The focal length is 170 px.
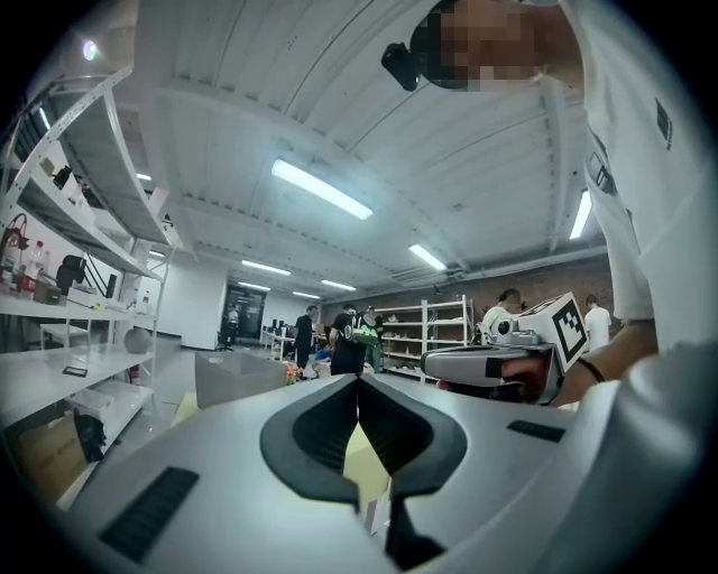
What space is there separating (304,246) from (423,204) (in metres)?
2.414

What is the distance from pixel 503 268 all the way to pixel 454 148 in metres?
3.104

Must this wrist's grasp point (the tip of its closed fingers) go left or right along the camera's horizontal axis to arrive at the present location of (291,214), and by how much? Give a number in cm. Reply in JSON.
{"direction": "left", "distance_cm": 118.6}

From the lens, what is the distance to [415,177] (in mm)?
1836

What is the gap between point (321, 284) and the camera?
6.058m

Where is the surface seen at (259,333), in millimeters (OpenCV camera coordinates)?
(-3741, 1671, 5848)

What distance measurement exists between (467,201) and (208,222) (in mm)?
4869

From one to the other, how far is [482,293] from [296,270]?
5442 millimetres

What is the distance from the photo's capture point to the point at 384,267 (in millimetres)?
4788

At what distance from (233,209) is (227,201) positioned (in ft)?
0.733

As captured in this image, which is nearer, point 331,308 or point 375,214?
point 375,214

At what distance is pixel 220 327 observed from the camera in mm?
5010

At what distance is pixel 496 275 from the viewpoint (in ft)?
11.201

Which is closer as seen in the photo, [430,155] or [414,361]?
[430,155]

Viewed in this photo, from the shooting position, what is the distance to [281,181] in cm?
199.8

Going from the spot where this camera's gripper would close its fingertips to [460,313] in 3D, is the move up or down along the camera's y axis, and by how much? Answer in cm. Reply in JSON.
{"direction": "down", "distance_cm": 56.3}

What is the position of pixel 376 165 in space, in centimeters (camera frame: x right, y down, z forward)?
(21.5, -146.5, 172.8)

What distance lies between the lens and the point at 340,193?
1730 millimetres

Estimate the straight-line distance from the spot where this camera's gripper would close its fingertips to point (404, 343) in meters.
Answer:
5.091

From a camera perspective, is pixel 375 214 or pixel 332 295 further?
pixel 332 295

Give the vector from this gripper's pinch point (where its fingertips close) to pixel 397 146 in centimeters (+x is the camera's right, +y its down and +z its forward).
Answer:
(41.2, -157.8, 135.0)

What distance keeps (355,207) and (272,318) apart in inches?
212.68

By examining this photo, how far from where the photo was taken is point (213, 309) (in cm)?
470.5

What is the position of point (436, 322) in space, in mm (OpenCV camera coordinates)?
(2013, 833, 4069)

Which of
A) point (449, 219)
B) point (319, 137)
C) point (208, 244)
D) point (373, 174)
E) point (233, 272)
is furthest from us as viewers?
point (233, 272)

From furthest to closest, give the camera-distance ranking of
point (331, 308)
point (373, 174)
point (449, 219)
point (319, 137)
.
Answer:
point (331, 308)
point (449, 219)
point (373, 174)
point (319, 137)

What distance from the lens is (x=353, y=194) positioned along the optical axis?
2231 mm
